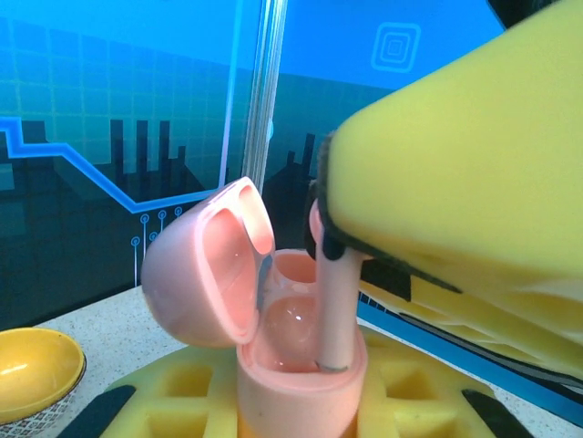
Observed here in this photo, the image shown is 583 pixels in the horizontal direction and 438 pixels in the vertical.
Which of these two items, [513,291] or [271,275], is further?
[271,275]

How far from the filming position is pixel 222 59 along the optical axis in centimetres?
66.0

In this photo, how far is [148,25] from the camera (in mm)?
526

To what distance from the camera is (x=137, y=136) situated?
56.6 centimetres

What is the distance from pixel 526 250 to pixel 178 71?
0.65 metres

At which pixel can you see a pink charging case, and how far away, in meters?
(301, 364), 0.060 meters

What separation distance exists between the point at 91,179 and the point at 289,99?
406 mm

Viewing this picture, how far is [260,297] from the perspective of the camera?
7.1cm

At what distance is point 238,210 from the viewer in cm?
7.7

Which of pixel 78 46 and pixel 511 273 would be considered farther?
pixel 78 46

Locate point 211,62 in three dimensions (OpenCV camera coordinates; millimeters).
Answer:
(-145, -283, 641)

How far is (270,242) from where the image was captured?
0.10 m

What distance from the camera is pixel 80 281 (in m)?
0.56

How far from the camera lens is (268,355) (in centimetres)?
6.1

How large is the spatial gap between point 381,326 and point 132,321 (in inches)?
17.13

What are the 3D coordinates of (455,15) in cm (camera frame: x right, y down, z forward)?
(25.7, -31.6, 54.8)

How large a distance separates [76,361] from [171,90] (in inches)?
16.78

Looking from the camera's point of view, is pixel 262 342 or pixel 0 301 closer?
pixel 262 342
